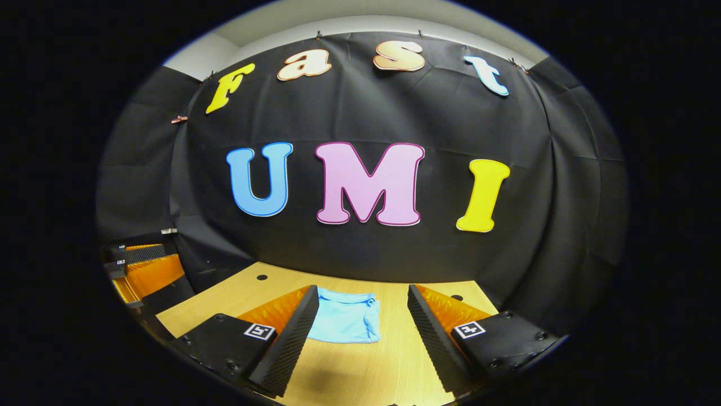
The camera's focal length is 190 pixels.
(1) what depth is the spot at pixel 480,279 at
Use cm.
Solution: ~62.0 centimetres
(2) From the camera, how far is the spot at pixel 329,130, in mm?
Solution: ~552 millimetres
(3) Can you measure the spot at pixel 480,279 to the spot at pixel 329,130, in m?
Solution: ~0.919 metres
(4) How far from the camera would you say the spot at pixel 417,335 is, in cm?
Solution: ~38.8 centimetres
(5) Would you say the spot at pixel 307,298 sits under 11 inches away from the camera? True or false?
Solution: true
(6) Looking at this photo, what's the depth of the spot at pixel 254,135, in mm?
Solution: ~559 millimetres
